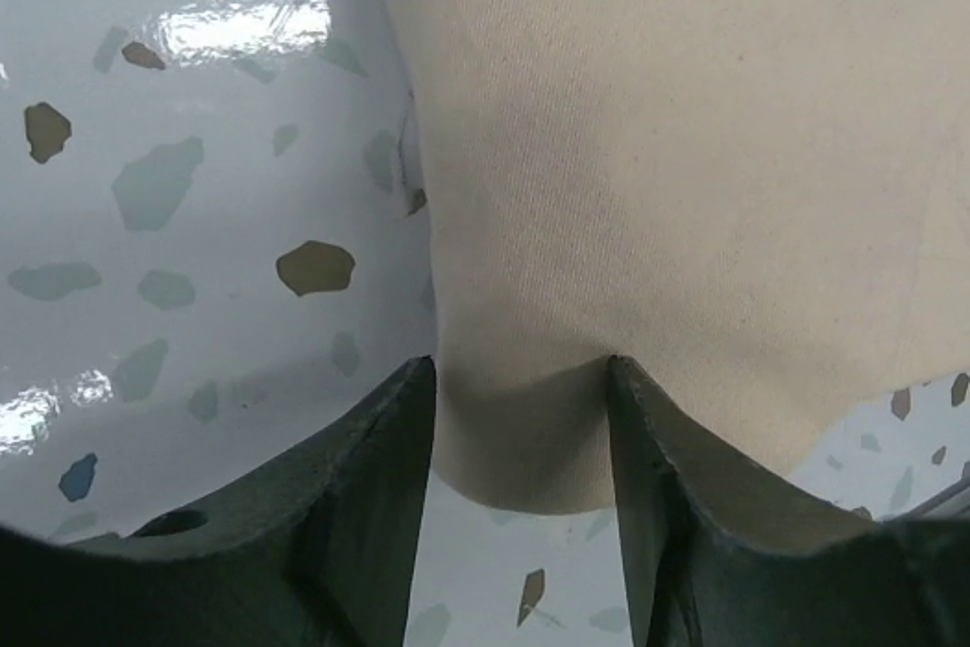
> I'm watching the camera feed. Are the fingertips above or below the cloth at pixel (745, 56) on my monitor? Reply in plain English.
The fingertips appear below the cloth at pixel (745, 56) in the picture.
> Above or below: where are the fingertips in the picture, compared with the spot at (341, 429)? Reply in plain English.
The fingertips appear above the spot at (341, 429) in the picture.
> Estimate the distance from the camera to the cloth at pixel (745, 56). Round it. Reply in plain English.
In this image, the depth of the cloth at pixel (745, 56) is roughly 17 cm.
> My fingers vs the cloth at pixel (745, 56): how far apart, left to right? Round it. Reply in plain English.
To line the gripper up with the cloth at pixel (745, 56), it needs to move 5 cm right.
